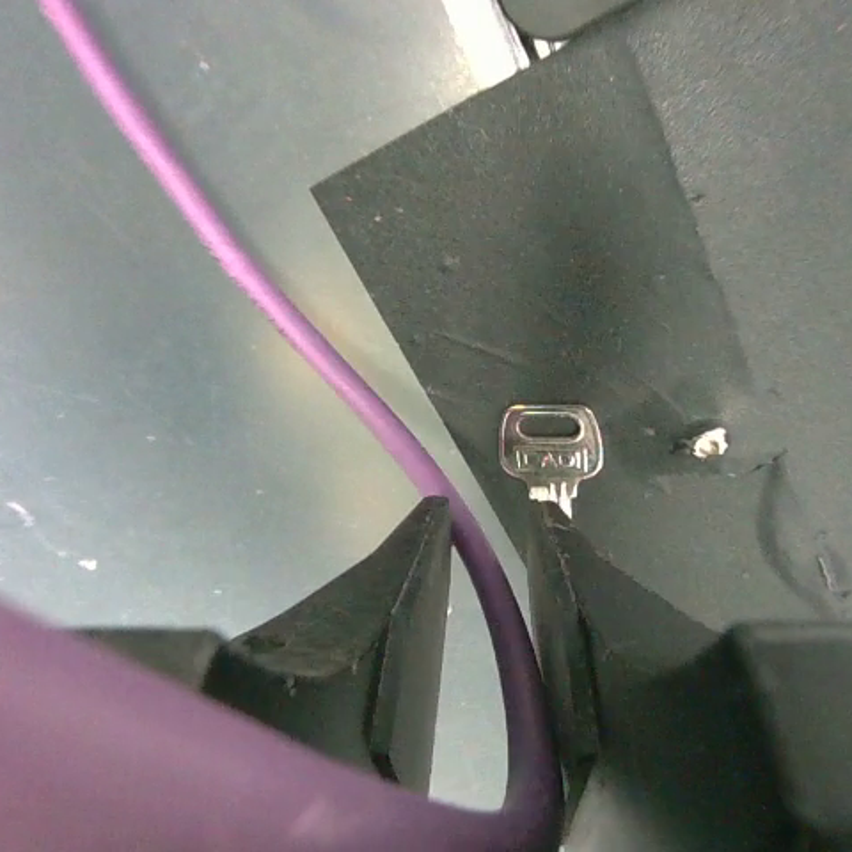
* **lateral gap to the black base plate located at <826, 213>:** right by 0.070 metres
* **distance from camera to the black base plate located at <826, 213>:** 0.143 metres
